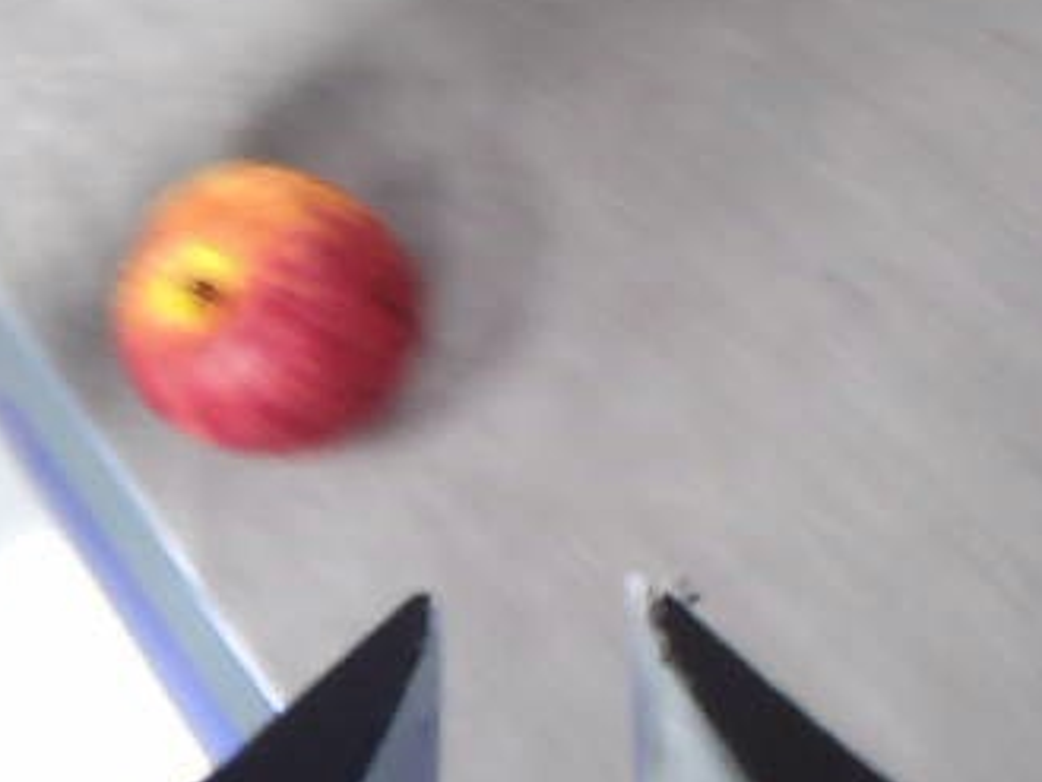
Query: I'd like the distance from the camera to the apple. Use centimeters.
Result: 33.2
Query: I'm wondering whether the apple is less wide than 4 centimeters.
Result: No
